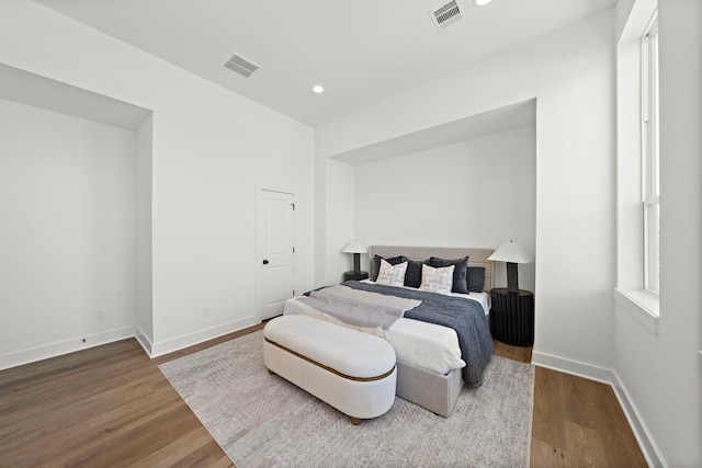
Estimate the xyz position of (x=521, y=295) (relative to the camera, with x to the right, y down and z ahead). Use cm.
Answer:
(186, 67, 283)

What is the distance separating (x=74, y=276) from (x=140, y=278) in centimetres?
63

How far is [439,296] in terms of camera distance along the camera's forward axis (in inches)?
114

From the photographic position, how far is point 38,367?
2.56 meters

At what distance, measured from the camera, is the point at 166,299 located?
286 cm

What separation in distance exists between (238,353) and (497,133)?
418 cm

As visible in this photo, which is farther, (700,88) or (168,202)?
(168,202)

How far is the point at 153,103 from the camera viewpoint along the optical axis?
2.78 m

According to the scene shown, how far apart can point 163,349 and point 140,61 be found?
304cm

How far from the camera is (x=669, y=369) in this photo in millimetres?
1312

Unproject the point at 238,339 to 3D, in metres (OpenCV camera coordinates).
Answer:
(-1.38, 1.30, 3.18)

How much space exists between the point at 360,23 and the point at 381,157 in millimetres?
2219

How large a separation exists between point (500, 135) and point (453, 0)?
186 cm

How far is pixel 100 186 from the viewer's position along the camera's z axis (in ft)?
10.2

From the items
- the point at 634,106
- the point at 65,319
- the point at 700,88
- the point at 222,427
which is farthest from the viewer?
the point at 65,319

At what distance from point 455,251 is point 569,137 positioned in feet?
6.05

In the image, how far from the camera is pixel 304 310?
2764 mm

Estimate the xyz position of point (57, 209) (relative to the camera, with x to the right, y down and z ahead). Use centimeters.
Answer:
(-323, -27, 285)

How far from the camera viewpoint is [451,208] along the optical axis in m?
3.88

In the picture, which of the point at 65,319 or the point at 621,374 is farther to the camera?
the point at 65,319

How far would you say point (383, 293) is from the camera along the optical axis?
3129 mm

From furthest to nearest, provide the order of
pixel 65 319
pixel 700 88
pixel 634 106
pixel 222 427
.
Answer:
pixel 65 319 → pixel 634 106 → pixel 222 427 → pixel 700 88

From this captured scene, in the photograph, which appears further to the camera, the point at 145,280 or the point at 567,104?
the point at 145,280
